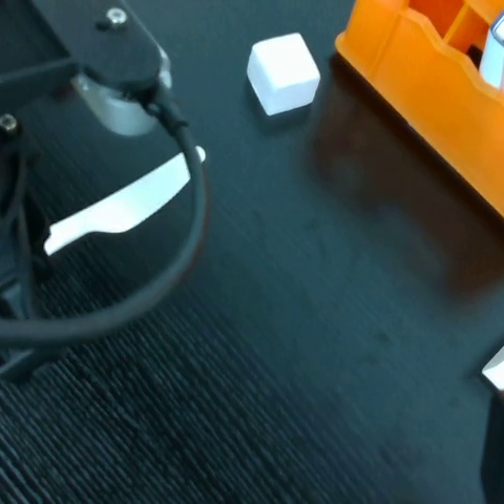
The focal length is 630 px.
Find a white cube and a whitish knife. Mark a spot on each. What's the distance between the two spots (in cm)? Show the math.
White cube: at (281, 70), depth ≈ 39.6 cm
Whitish knife: at (130, 205), depth ≈ 37.0 cm
Difference in the image plane ≈ 12.3 cm
Depth difference = 39.6 − 37.0 = 2.6 cm
Straight-line distance = √(difference in the image plane² + depth difference²) = √(12.3² + 2.6²) = 12.6 cm
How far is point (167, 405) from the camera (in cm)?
33.2
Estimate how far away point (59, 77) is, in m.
0.20
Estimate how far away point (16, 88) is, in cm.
19.1
